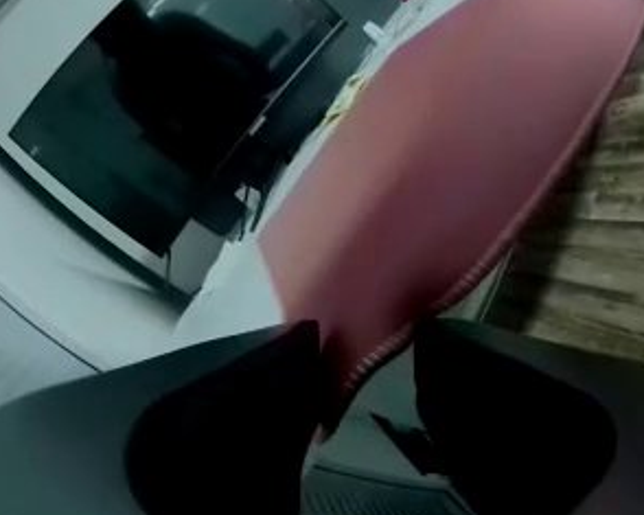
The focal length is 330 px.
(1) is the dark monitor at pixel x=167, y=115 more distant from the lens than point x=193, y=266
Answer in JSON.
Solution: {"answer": false}
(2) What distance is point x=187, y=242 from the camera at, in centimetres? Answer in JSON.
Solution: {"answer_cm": 89.0}
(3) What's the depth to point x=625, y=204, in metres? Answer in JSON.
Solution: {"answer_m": 0.716}
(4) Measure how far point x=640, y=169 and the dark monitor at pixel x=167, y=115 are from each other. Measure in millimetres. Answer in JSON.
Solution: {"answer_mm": 1243}
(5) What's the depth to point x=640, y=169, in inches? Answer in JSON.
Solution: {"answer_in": 27.2}
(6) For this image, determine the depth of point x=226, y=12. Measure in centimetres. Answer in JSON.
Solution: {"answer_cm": 52.1}
